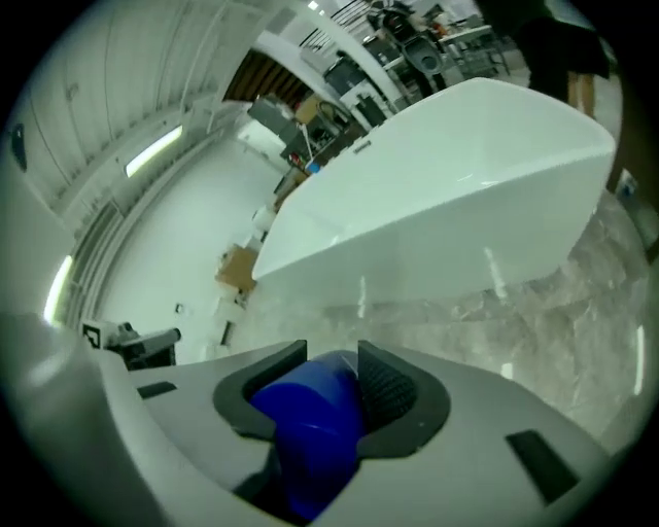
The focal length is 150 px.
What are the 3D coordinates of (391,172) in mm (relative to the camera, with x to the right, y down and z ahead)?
(329, -521, 767)

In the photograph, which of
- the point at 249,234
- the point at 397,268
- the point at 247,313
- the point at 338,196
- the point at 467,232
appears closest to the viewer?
the point at 467,232

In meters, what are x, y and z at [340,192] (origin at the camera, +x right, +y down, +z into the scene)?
(0.047, -0.471, 0.958)

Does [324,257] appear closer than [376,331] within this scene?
Yes

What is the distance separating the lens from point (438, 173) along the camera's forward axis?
68.5 cm

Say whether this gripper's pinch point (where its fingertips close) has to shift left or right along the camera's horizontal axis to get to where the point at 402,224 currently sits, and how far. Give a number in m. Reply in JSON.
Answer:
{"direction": "right", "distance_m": 0.152}

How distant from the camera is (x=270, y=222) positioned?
3.230 meters

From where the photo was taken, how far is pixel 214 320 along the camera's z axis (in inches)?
97.73

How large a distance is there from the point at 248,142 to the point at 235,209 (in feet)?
7.475

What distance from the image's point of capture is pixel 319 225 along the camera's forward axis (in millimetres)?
1174

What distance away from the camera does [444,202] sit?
0.773 ft

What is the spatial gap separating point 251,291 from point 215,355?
1277 millimetres

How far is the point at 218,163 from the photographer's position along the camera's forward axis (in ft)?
9.514

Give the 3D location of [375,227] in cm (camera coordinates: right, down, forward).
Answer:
(9.3, -8.2, 33.1)

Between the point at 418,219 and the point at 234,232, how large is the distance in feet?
12.214

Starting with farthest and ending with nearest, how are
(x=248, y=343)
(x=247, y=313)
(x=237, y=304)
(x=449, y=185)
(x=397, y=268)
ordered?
(x=237, y=304) → (x=247, y=313) → (x=248, y=343) → (x=449, y=185) → (x=397, y=268)

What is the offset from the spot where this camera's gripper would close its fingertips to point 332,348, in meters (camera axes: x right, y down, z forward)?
(0.001, 0.474, 0.812)

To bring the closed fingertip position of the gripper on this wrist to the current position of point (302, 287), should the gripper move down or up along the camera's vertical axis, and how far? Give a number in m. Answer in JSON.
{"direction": "down", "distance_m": 0.063}

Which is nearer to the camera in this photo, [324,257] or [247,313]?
[324,257]

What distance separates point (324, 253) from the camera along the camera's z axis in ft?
1.492

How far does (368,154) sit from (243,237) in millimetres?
3340

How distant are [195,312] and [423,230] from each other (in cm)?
350.9

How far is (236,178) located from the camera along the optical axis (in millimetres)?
3221

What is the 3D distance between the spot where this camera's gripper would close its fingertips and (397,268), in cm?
41.6

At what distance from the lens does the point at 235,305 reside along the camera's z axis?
223.4 cm

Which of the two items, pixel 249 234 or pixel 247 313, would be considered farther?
pixel 249 234

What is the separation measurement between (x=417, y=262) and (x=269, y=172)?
4.878 meters
